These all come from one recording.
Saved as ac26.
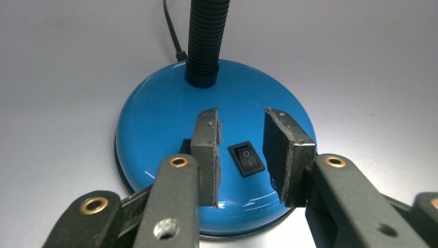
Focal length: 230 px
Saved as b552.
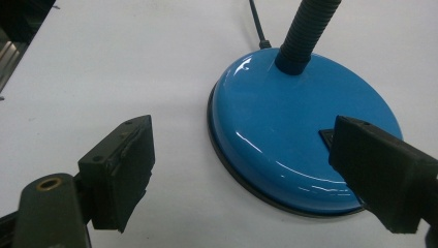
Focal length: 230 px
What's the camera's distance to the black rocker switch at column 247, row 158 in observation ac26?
Around 13.0 centimeters.
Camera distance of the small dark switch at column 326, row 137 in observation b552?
Approximately 13.7 centimeters.
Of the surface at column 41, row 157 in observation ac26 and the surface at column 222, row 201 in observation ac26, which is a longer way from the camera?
The farther one is the surface at column 41, row 157 in observation ac26.
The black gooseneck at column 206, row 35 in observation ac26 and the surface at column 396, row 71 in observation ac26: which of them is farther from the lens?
Looks like the surface at column 396, row 71 in observation ac26.
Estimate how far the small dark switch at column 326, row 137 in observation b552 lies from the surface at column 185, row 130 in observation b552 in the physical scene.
9.2 centimeters
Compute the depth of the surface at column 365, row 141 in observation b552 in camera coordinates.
Estimated at 7.9 centimeters.
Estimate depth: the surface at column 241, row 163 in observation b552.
Roughly 13.3 centimeters from the viewpoint.
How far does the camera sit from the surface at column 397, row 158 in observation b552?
Roughly 6.7 centimeters from the viewpoint.
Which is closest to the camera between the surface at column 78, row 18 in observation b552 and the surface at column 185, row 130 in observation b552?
That would be the surface at column 185, row 130 in observation b552.
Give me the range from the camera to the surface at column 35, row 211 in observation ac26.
12.1 centimeters, roughly.
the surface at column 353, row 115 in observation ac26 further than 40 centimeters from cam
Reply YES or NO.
NO.
